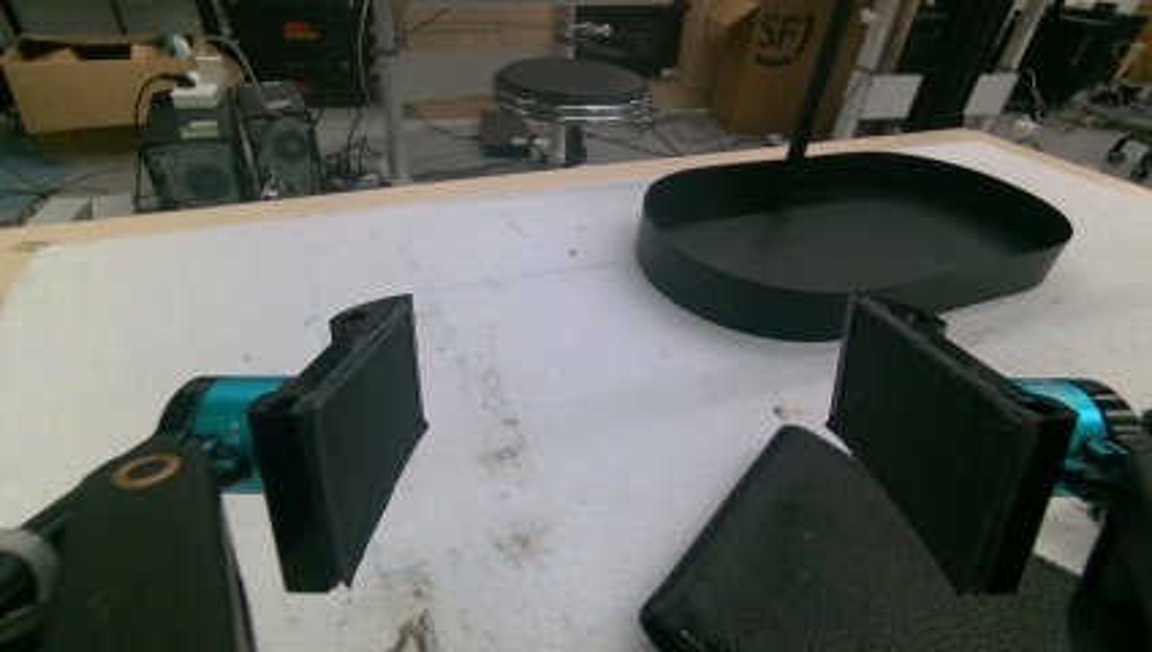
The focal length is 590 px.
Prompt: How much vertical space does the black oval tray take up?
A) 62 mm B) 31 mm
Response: B) 31 mm

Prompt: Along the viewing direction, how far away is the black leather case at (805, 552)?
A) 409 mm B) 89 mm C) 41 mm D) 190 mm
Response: D) 190 mm

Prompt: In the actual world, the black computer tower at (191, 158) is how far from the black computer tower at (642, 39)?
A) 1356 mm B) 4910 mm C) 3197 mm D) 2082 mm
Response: D) 2082 mm

